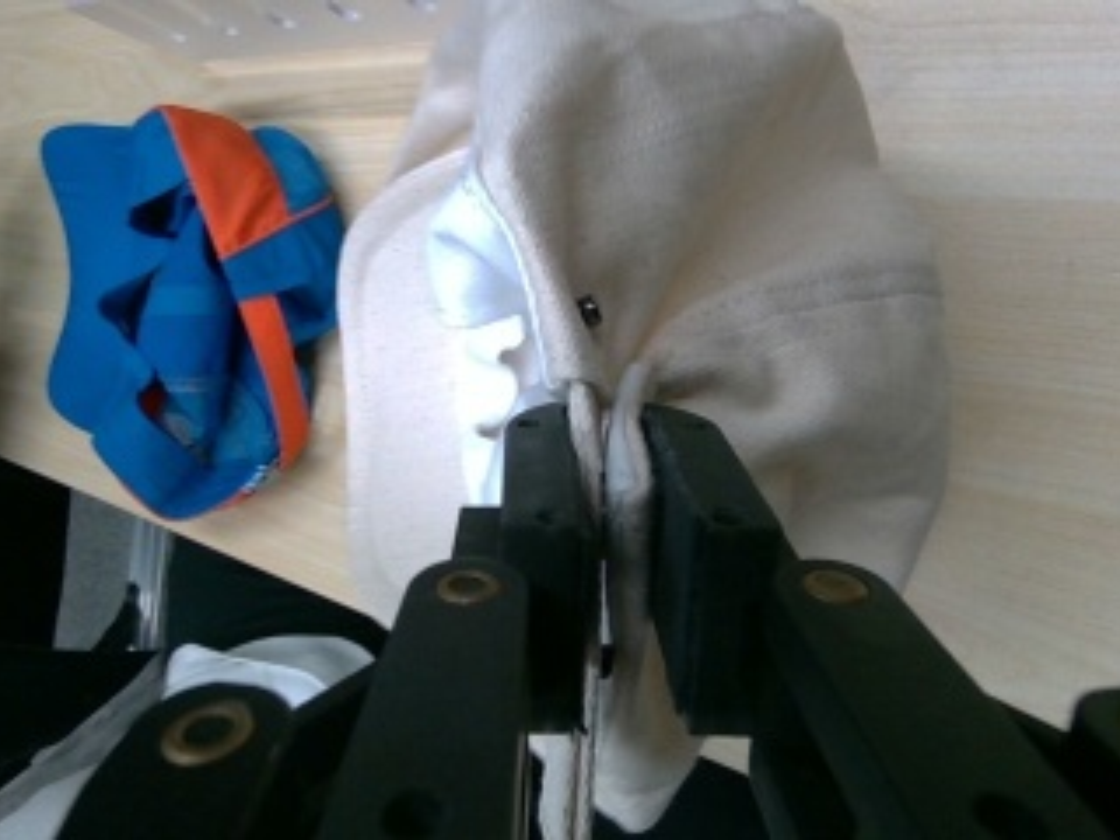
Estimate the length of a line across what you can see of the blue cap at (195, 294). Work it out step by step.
Physical span ≈ 18.3 cm
Edges: (192, 109), (199, 515)
Span in the image = √((199 − 192)² + (515 − 109)²) = 406 px
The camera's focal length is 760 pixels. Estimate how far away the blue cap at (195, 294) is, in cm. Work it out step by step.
Depth = focal length × physical span / span in the image = 760 × 18.3 / 406 = 34.3 cm
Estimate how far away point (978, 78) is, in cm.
21.3
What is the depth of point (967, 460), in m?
0.22
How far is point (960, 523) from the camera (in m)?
0.22
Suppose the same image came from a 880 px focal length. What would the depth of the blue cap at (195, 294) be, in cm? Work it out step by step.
Depth = focal length × physical span / span in the image = 880 × 18.3 / 406 = 39.7 cm
